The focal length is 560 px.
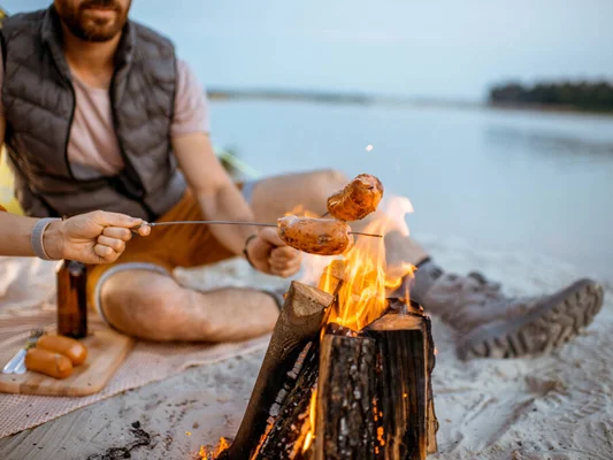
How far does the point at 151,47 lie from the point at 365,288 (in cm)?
193

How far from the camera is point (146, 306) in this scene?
110 inches

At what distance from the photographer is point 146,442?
2164mm

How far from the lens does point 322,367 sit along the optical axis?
62.0 inches

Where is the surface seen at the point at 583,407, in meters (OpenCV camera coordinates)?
(1.26, 0.81, 2.53)

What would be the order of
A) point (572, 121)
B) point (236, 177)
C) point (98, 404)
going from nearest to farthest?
point (98, 404)
point (236, 177)
point (572, 121)

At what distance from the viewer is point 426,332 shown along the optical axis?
166 cm

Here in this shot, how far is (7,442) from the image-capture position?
2.14 metres

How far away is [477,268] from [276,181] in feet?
7.22

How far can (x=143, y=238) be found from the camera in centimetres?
329

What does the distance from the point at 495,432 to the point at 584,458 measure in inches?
13.5

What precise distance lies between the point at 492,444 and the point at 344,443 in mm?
953

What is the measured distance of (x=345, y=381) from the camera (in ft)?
5.13

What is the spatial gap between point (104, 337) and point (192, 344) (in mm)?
461

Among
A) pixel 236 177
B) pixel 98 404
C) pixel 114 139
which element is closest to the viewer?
pixel 98 404

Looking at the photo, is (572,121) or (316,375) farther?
(572,121)

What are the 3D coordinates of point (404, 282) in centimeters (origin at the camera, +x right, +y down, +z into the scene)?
(56, 30, 320)

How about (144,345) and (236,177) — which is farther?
(236,177)

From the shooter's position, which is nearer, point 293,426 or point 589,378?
point 293,426

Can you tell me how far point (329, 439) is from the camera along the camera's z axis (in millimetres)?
1557

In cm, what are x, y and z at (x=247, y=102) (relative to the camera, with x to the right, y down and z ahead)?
(-236, -511, 2251)

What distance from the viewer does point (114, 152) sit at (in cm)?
298

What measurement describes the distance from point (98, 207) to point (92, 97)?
1.89 feet
